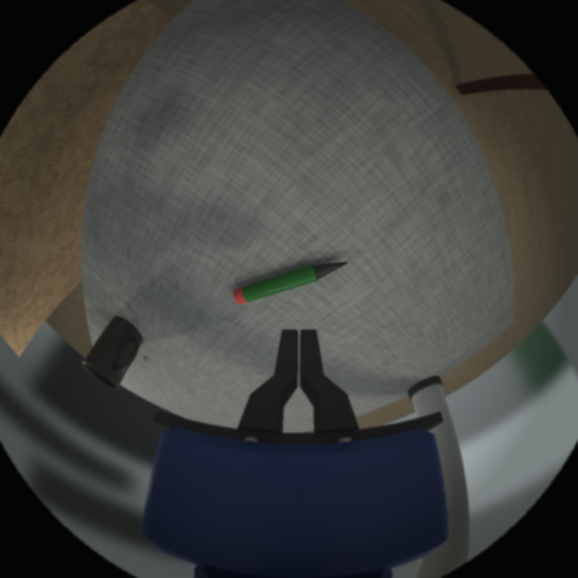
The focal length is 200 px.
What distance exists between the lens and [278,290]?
19.6cm

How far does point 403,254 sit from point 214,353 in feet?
0.975

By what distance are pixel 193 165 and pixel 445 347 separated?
0.449 m

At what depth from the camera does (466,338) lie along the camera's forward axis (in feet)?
0.884

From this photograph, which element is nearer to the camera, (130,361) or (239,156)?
(239,156)

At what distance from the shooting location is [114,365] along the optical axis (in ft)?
0.697

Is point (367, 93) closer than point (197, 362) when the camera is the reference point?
Yes

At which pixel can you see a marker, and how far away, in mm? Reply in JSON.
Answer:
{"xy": [284, 282], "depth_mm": 191}

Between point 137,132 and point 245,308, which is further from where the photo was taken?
point 245,308

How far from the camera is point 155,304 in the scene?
241 mm

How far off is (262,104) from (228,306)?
8.32 inches

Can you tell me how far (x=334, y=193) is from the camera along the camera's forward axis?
15.4 centimetres

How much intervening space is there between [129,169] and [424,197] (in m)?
0.290

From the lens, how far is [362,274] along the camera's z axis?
201 mm

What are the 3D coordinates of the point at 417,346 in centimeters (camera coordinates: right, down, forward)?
(21.0, 9.3, 27.6)

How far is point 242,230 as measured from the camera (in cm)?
17.8

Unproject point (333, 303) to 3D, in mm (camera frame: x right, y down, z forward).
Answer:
(51, 17, 226)

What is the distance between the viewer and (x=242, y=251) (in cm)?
19.1

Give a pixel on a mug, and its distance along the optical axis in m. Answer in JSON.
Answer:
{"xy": [114, 352], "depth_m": 0.221}
